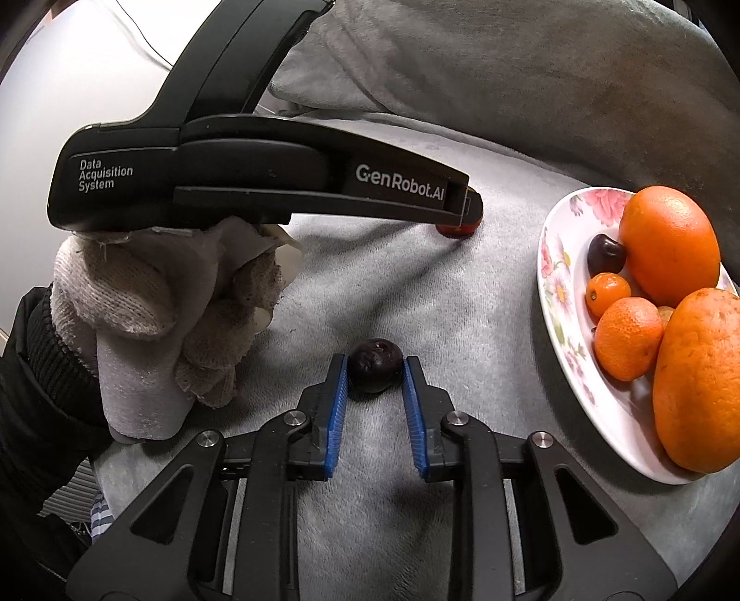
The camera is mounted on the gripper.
> Please report the distance between the lens and the point at [318, 104]. [millimeters]
Looks like 292 millimeters.
> At what distance from the camera does the point at [379, 117] appear? [millimeters]
274 millimeters, roughly.
> what is the distance from camera to the point at [514, 144] minus the distance to the point at [371, 339]
[millimeters]
The point at [514, 144] sits 74 millimeters further back.
> Work out which of the point at [332, 504] and the point at [329, 323] is closer to the camera.
Pretty sure it's the point at [332, 504].
> Work out how far the point at [430, 462] is from the camera's viewpoint. [millimeters]
It's roughly 63 millimeters from the lens.
> I'm wondering how far the point at [329, 323] is from the point at [318, 104]. [millimeters]
It's about 294 millimeters.
> How far is the point at [514, 144] from the point at [371, 339]? [millimeters]
That's roughly 206 millimeters.
> Tell me how far it is between the point at [332, 504] and the point at [379, 117]. [millimeters]
approx 334 millimeters
